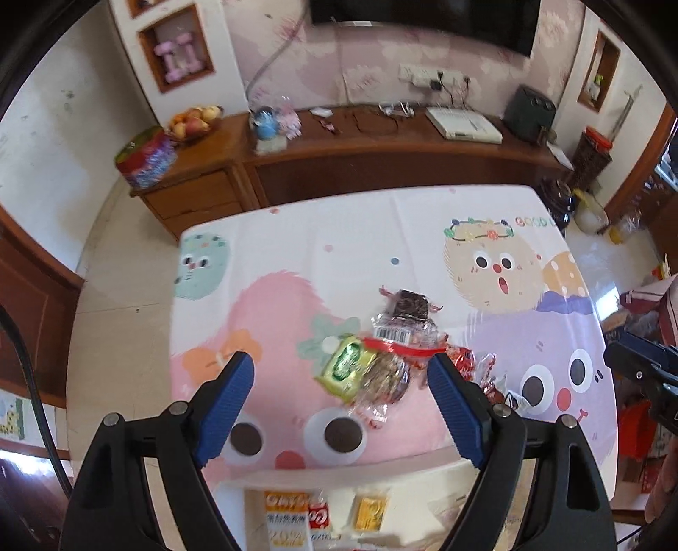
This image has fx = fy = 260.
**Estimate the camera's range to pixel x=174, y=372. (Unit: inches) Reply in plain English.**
Along the camera's viewing axis, pixel x=174, y=372 is 11.1 inches out.

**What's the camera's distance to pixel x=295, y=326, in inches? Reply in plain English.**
The distance between the lens and pixel x=295, y=326 is 11.9 inches.

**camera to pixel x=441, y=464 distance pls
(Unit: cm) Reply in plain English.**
Along the camera's viewing axis, pixel x=441, y=464 is 16.6 centimeters out.

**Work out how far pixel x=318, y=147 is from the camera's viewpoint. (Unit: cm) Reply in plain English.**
Along the camera's viewing axis, pixel x=318, y=147 is 91.3 centimeters out.

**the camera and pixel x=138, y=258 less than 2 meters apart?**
yes

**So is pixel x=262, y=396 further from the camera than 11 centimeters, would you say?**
yes

